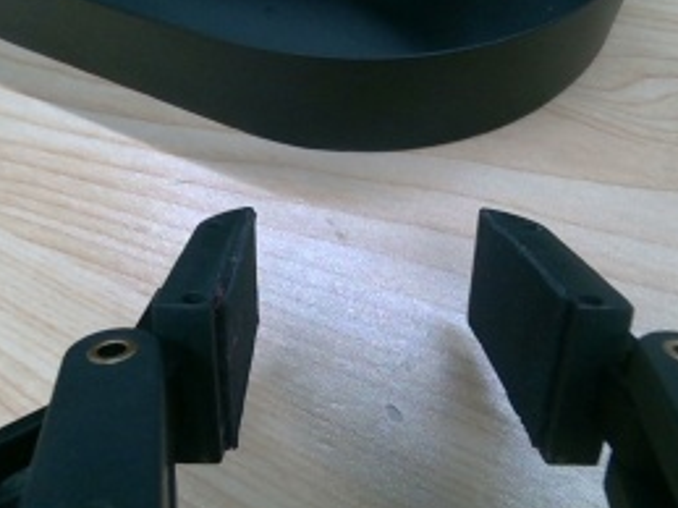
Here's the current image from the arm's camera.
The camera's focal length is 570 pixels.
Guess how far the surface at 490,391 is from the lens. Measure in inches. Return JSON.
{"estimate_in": 4.4}

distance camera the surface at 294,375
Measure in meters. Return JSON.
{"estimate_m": 0.115}

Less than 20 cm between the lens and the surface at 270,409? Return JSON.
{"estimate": true}

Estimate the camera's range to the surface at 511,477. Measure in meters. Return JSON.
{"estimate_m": 0.105}

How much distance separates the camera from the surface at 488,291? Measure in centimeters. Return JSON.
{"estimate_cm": 9.6}

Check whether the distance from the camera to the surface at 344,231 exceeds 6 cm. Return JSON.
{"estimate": true}

